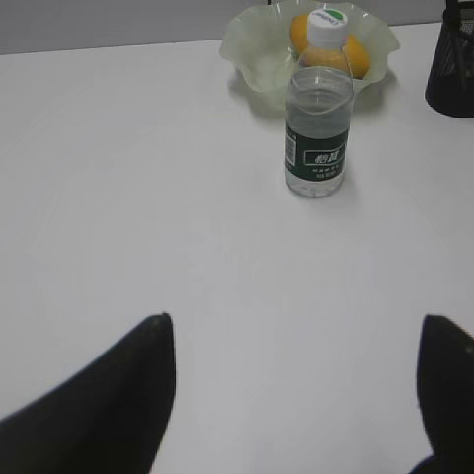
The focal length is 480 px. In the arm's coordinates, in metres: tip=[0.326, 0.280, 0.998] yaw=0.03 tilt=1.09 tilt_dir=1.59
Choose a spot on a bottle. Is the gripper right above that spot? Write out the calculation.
Bottle: pixel (319, 101)
Going straight down, the gripper lands: below the image
Offset right in the image ≈ 0.027 m
Offset up in the image ≈ 0.288 m
Image right, in the arm's axes = (cos(yaw), sin(yaw)) = (cos(0.03), sin(0.03)) = (1.000, 0.030)
Image up, in the arm's axes = (-sin(yaw), cos(yaw)) = (-0.030, 1.000)
Move = offset right · image right + offset up · image up = 0.027 · (1.000, 0.030) + 0.288 · (-0.030, 1.000) = (0.018, 0.289) m
New position = tip + move = (0.326, 0.280) + (0.018, 0.289) = (0.344, 0.569) m
Distance to move = √(0.018² + 0.289²) = 0.290 m
Lined up (within 0.02 m)? 0.290 ≥ 0.02, so no
